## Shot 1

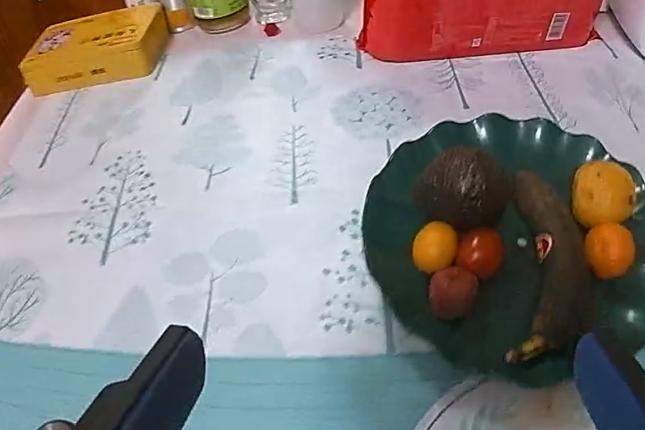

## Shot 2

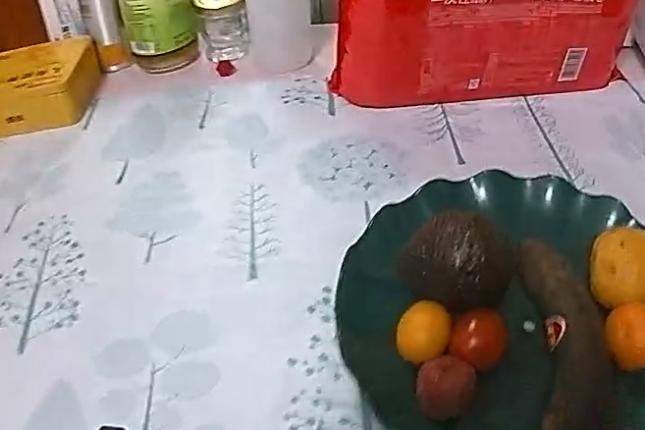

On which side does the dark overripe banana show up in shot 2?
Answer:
right
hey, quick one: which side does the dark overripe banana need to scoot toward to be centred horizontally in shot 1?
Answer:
left
